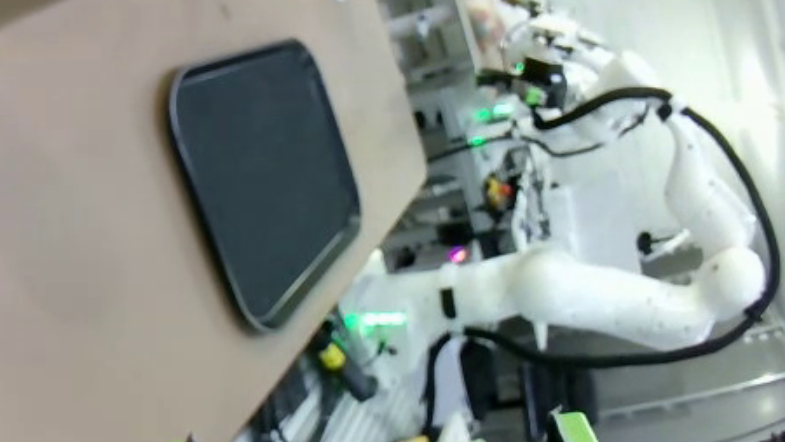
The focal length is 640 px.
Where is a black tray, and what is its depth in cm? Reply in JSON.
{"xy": [252, 121], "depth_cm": 64.7}
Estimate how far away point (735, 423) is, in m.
3.17
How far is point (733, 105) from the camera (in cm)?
410.4
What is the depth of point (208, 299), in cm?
52.8
